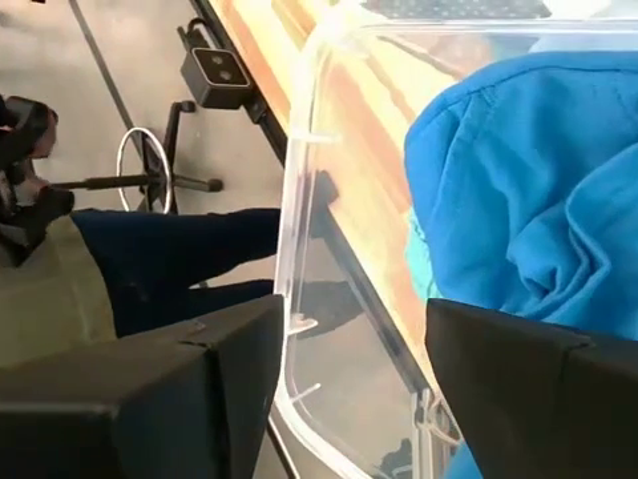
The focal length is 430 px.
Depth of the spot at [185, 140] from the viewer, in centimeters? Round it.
197cm
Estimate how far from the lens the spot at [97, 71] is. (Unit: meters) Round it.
2.43m
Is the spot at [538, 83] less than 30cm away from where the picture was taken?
yep
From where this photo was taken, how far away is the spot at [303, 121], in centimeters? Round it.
17cm
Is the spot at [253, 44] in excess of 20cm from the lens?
yep
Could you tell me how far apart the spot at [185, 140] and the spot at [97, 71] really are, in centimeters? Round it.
93cm
